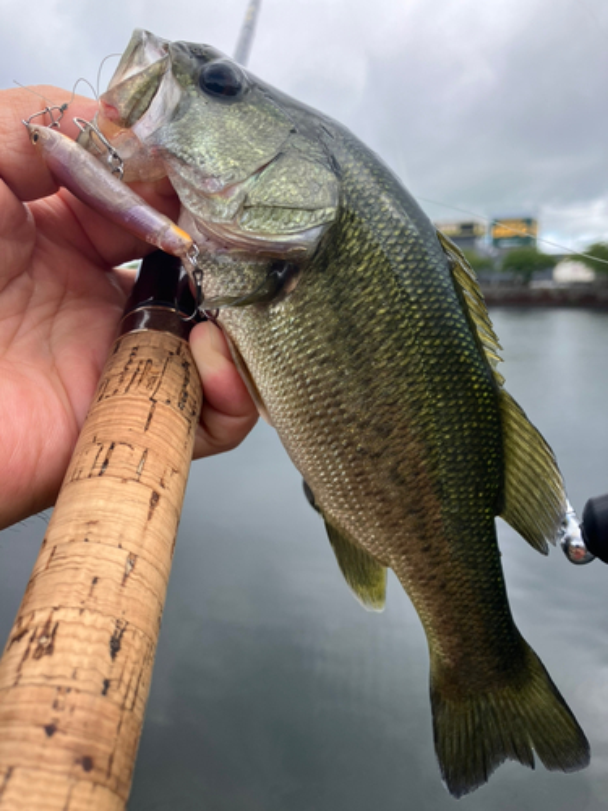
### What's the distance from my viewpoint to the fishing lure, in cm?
16

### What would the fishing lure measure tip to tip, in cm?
6

